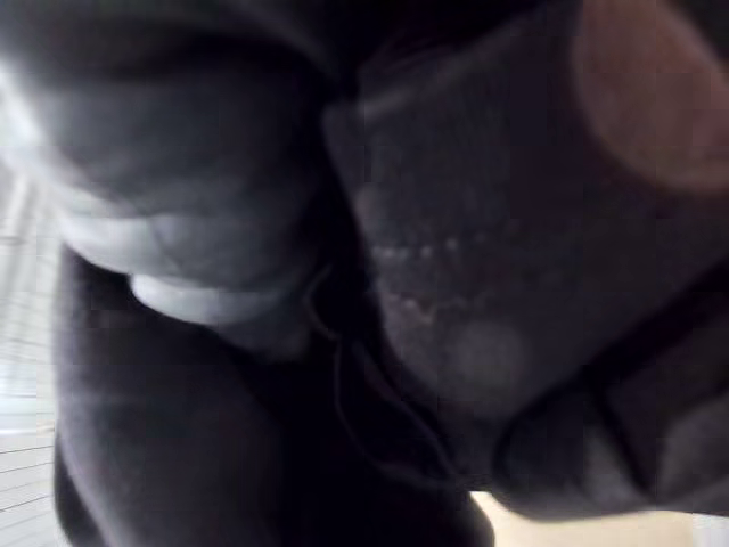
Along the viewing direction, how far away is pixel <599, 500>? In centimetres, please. 6.0 centimetres
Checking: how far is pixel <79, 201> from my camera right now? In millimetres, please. 55 millimetres
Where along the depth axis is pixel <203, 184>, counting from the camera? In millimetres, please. 53 millimetres
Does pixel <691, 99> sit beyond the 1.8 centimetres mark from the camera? yes
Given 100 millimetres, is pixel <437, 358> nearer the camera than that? yes
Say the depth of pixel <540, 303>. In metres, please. 0.051 metres
